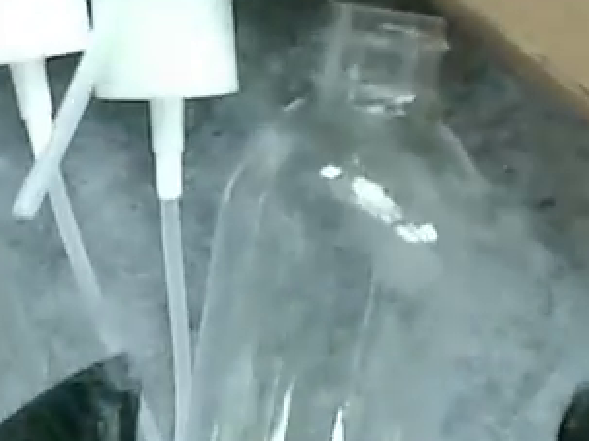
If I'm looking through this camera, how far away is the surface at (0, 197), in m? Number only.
0.155
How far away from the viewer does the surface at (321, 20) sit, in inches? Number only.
5.9
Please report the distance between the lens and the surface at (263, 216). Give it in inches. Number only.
6.3
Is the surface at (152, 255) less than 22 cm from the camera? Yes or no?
Yes
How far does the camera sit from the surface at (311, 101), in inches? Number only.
6.1
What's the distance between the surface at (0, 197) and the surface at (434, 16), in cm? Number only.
8.3
